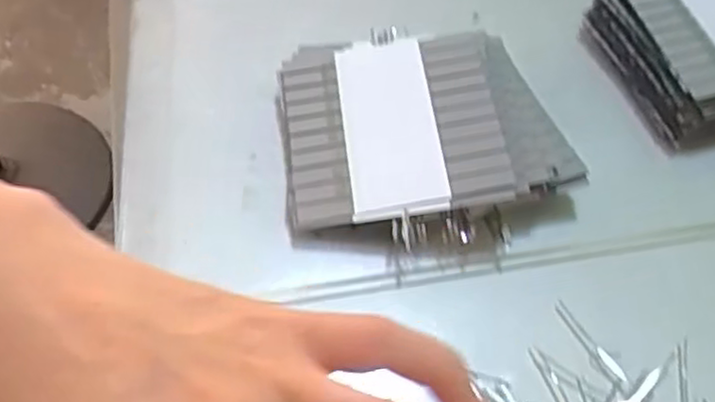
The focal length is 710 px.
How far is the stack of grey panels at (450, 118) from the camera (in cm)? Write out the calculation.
Edge pixels: (288, 206), (585, 166)
Actual size ≈ 11.7 cm
Size in the image = √((585 - 288)² + (206 - 166)²) = 300 px
Depth = focal length × actual size / size in the image = 710 × 11.7 / 300 = 27.7 cm
